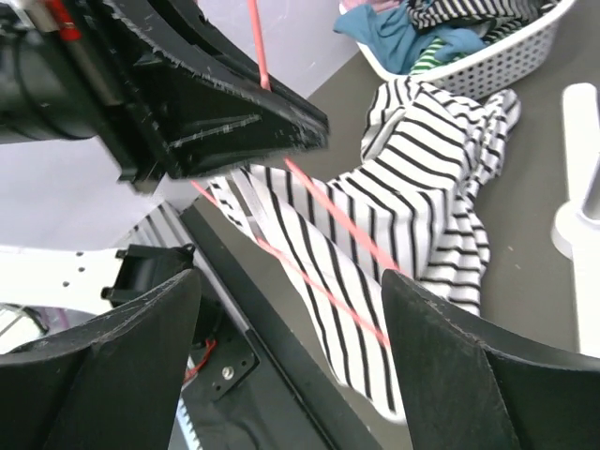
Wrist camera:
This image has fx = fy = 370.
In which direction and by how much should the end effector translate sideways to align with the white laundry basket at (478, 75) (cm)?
right: 22.1 cm

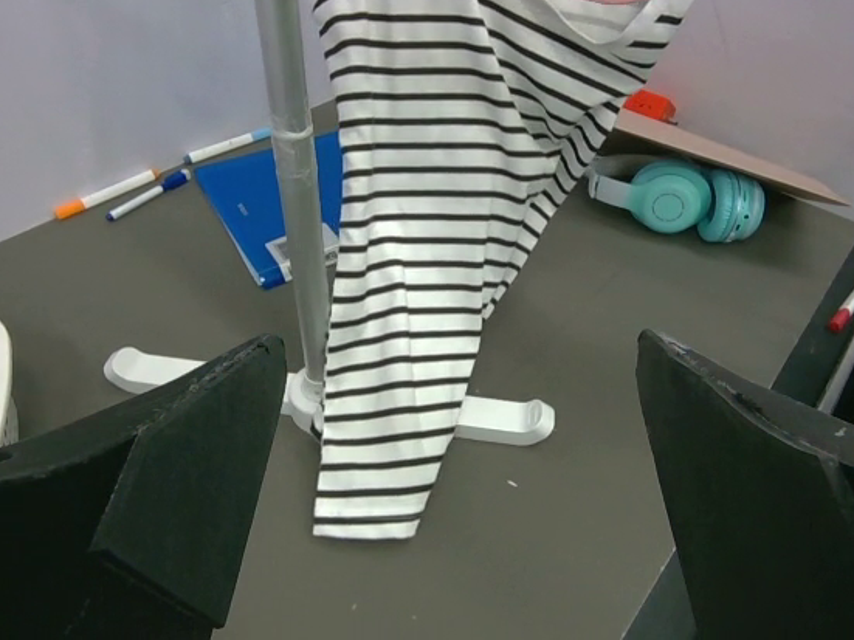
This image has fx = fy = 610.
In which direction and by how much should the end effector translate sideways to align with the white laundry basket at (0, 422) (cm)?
left: 29.6 cm

